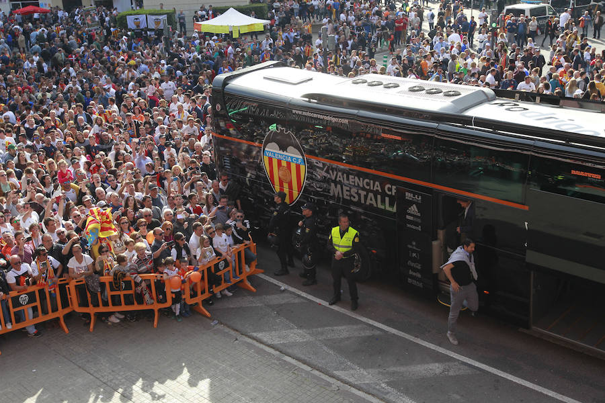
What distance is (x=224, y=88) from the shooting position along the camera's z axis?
12.5m

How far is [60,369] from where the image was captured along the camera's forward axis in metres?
9.17

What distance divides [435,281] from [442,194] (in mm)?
1494

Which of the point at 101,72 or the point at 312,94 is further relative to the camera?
the point at 101,72

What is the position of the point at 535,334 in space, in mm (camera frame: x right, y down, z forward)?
(3377, 1925, 9344)

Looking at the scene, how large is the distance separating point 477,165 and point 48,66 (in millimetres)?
22296

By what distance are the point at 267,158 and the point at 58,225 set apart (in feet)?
12.5

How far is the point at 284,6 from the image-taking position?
37.5m

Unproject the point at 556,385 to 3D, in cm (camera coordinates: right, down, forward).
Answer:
(327, 238, 830)

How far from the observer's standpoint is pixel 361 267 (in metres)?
10.9

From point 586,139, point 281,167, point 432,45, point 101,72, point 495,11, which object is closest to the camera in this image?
point 586,139

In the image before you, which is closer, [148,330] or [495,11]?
[148,330]

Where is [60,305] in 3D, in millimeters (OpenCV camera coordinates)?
(-3810, 1644, 10133)

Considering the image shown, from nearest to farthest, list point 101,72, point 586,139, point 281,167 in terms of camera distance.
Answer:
point 586,139, point 281,167, point 101,72

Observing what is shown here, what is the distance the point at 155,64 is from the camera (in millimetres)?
25969

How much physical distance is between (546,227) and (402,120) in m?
2.68

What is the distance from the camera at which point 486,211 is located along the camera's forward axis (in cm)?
880

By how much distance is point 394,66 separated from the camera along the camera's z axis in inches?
867

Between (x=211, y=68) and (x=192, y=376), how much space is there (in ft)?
62.5

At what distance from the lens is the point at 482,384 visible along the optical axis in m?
8.43

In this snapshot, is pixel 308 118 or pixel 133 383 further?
pixel 308 118

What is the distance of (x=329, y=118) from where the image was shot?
1063 cm

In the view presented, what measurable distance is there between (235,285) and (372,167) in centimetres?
331
